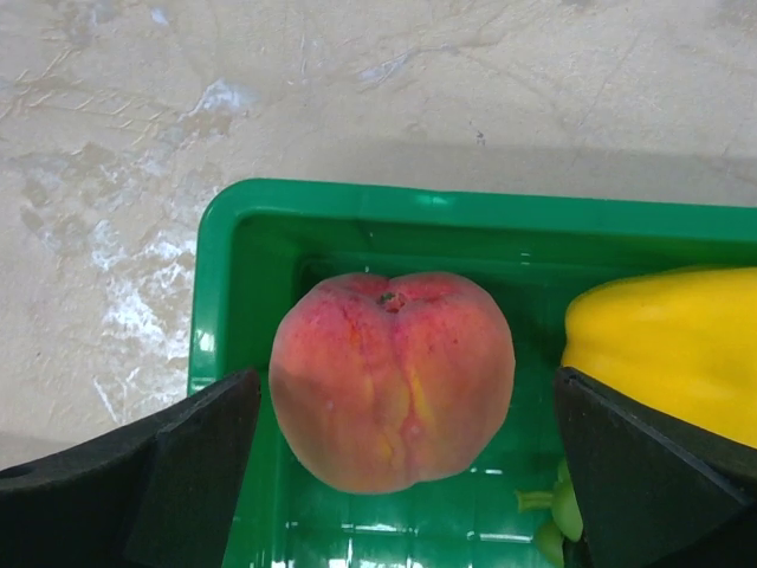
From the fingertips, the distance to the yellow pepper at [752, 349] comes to 10 cm.
